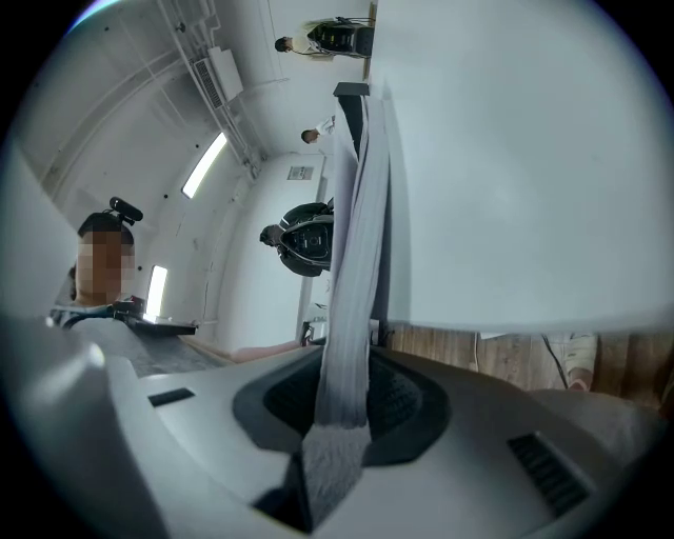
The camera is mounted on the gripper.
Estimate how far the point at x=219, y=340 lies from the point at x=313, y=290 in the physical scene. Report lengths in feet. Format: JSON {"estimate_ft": 6.6}
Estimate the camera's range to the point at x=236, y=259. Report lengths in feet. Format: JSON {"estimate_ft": 8.8}
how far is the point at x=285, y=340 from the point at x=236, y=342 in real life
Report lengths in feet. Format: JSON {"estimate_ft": 3.1}
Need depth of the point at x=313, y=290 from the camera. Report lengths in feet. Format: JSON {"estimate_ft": 8.8}
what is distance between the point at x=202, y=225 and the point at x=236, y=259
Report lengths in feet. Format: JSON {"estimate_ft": 2.8}
